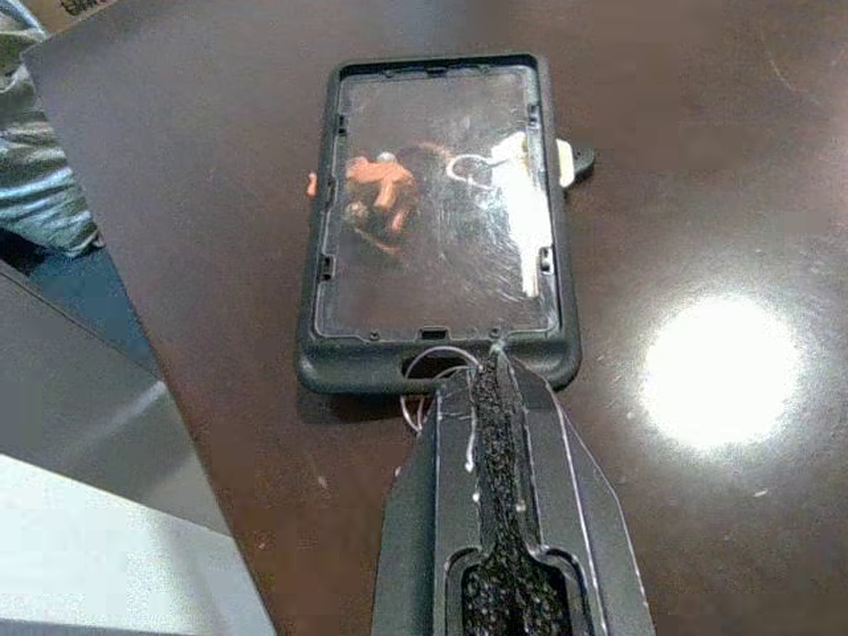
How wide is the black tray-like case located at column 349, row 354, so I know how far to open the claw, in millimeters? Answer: 67 millimeters
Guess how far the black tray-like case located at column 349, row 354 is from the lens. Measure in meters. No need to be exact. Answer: 0.13 meters
